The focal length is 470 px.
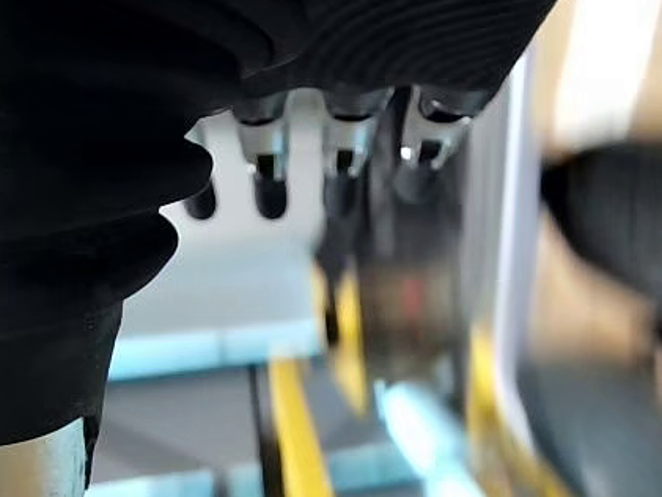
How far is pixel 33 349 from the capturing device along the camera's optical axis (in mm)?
66

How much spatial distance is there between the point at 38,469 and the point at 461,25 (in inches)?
4.10

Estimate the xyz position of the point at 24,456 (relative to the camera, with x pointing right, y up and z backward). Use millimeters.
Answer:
(-52, -36, -74)

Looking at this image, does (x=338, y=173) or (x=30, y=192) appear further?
(x=338, y=173)

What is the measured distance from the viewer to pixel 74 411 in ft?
0.26

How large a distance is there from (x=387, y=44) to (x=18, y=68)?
0.06 meters

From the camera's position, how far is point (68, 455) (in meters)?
0.08

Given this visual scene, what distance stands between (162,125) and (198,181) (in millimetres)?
13

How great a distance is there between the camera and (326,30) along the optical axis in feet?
0.25

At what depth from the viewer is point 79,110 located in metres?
0.05

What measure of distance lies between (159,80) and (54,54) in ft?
0.04

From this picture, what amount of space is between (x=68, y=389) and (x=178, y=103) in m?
0.05

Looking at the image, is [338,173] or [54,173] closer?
[54,173]

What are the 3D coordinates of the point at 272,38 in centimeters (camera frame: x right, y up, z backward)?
(-0.8, 2.8, -6.4)

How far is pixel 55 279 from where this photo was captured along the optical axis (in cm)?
6.0

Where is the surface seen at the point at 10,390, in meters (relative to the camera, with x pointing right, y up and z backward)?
(-0.049, -0.022, -0.067)

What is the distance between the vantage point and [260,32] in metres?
0.06

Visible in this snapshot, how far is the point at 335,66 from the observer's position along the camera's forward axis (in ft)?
0.29

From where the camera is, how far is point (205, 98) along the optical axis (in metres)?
0.06

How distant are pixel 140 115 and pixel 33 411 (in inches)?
2.04
